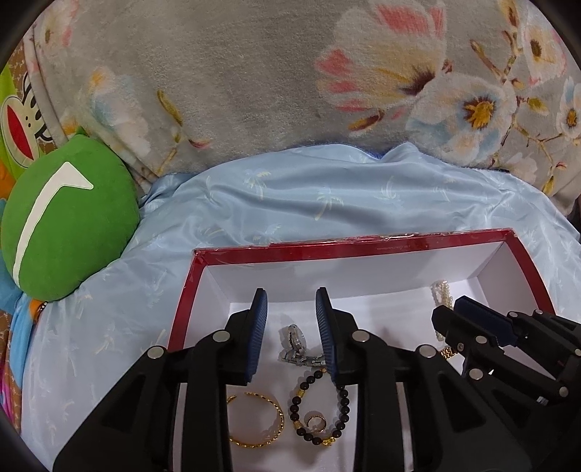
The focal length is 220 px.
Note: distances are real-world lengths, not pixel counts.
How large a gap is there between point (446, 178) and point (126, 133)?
515mm

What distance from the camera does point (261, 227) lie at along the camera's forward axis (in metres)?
0.30

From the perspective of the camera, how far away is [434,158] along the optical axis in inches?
11.30

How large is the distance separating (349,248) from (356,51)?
9.23 inches

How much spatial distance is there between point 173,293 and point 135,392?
21.9 centimetres

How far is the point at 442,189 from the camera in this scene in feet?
0.86

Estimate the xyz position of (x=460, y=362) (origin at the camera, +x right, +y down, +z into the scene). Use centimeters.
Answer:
(17.6, 13.2, 15.3)

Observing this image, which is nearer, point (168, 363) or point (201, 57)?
point (168, 363)

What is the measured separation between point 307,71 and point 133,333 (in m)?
0.39

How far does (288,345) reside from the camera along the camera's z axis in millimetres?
197

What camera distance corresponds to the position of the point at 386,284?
0.21m

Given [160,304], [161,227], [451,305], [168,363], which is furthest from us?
[161,227]

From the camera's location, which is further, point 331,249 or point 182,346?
point 331,249

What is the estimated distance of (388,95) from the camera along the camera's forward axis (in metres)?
0.24

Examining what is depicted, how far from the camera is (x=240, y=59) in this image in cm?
21.0

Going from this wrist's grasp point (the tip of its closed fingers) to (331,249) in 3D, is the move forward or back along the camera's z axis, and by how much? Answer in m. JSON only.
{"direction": "forward", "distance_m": 0.042}

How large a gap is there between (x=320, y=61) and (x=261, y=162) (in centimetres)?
16.8

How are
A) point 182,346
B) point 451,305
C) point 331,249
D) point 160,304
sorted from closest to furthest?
point 182,346
point 331,249
point 451,305
point 160,304

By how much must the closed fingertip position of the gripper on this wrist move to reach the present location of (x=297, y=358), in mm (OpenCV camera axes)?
(6, 76, 51)

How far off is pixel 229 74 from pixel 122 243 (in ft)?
1.06

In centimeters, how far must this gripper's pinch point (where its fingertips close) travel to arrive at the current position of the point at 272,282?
7.3

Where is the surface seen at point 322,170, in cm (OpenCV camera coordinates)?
(4.2, -8.4, 28.0)

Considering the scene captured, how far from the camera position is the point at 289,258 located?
177 mm

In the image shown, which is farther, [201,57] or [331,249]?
[201,57]

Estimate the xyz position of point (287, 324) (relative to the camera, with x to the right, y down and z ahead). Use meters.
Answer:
(-0.004, 0.089, 0.213)

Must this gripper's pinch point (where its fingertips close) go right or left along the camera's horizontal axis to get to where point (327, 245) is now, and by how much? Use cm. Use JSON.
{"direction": "right", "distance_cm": 2.8}

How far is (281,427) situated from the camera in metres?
0.14
